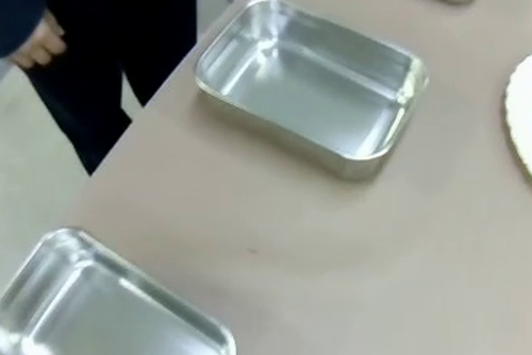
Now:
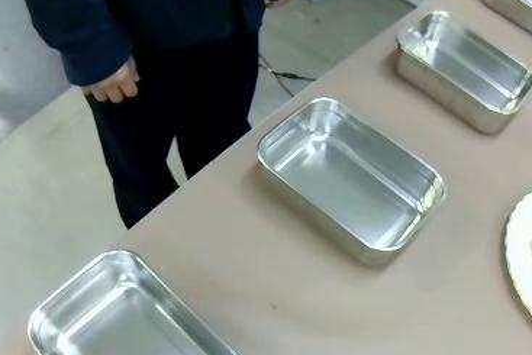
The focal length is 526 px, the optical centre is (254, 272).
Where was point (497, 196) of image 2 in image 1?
[487, 70]
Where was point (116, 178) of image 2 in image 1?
[74, 142]
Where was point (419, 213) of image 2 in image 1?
[402, 106]
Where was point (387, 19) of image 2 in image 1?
out of view
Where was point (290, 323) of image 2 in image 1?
[277, 266]
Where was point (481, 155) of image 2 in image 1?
[459, 28]
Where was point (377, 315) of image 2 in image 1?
[376, 234]
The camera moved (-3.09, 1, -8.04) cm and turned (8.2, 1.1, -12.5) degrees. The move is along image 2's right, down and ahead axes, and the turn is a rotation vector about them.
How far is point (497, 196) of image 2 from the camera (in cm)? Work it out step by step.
Same point in image 1: (487, 70)
Lens distortion: too large to triangulate
Depth ≈ 59.5 cm
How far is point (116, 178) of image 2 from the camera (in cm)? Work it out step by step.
Same point in image 1: (74, 142)
Lens distortion: too large to triangulate
Depth ≈ 107.5 cm
